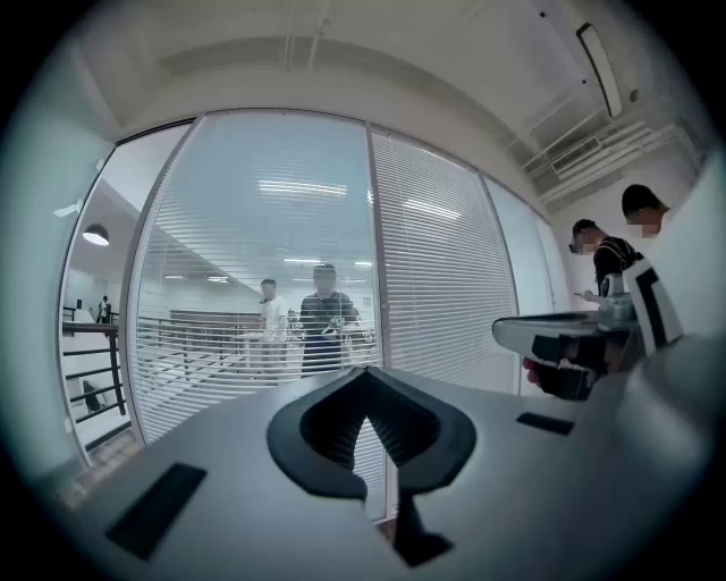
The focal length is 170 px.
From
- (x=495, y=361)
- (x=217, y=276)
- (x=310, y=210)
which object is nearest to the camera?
(x=217, y=276)

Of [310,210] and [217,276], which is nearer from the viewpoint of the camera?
[217,276]

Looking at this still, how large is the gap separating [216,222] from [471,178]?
5.571 feet

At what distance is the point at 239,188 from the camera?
554 millimetres

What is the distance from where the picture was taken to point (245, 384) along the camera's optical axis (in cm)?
46.4

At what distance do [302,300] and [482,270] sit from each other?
102.5cm

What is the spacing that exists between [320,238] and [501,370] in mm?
1317

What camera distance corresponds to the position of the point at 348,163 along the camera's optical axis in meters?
0.747

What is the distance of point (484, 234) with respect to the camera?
1.018 meters

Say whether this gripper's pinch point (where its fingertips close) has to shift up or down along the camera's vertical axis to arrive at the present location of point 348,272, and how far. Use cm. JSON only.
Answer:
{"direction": "up", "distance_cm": 11.6}

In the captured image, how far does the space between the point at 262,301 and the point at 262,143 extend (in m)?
0.774

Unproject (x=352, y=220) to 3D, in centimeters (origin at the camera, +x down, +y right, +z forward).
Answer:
(-29.1, -5.1, 69.8)

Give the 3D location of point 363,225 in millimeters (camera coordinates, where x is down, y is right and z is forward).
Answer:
(-276, -3, 712)

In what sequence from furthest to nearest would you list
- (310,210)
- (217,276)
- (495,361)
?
(495,361), (310,210), (217,276)

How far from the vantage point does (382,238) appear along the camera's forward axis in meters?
0.719

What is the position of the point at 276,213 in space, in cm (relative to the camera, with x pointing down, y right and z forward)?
(-29.5, -34.4, 59.7)

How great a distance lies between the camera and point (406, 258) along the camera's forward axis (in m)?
0.751

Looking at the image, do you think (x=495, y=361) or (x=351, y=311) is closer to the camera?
(x=351, y=311)

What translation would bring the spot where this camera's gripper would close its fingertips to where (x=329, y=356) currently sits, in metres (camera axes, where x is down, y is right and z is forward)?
(0.189, -0.131, 0.469)

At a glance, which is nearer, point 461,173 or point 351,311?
point 351,311

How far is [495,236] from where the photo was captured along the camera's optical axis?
1.069 meters

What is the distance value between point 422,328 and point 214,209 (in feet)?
3.262

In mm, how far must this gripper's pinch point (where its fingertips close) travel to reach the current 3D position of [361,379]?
17

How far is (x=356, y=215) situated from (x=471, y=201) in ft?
3.043

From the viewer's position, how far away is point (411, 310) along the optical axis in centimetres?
71.4

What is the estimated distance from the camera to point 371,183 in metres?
0.766

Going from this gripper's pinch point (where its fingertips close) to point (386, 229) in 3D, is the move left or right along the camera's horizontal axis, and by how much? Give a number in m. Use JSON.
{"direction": "right", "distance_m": 0.091}
